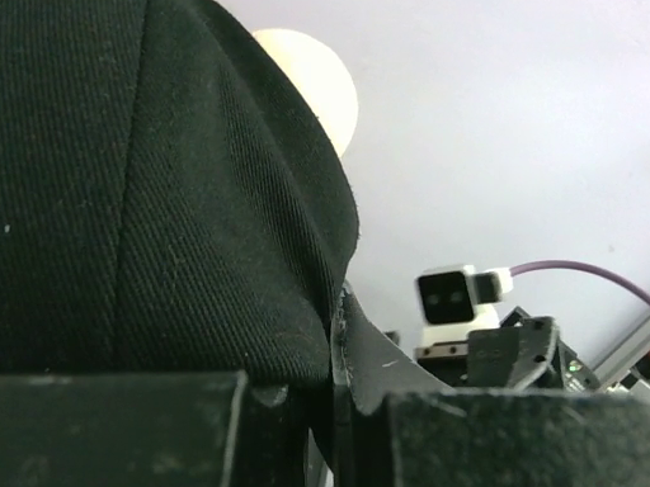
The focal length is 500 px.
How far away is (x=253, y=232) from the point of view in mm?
93

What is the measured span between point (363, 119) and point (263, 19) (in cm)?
20.9

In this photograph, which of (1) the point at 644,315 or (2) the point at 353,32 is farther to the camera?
(1) the point at 644,315

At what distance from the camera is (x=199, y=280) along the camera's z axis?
0.078 m

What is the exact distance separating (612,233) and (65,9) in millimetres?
818

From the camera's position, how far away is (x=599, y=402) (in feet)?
0.110

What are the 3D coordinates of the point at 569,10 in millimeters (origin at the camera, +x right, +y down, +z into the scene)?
(333, -318, 664)

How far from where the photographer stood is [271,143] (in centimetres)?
10.2

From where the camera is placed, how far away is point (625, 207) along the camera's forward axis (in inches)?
28.89

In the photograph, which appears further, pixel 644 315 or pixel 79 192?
pixel 644 315

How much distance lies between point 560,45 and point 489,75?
0.101m

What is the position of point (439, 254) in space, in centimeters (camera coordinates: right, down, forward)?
(18.2, 1.7, 79.4)

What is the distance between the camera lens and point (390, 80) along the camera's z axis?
0.724 m

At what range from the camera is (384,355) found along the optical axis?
0.087 metres

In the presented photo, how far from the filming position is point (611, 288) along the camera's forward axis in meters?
0.769

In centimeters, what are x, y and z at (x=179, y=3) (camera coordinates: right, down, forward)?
(-2.9, -4.8, 9.6)

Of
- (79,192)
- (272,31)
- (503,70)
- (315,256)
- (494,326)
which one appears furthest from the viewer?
(503,70)

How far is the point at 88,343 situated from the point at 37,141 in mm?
34

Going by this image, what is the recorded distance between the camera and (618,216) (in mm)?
739

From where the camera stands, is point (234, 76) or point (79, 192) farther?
point (234, 76)

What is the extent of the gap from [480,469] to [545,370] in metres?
0.297

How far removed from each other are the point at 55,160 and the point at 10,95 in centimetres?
1.5

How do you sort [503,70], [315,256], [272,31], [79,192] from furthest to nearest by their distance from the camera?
[503,70] > [272,31] > [315,256] > [79,192]
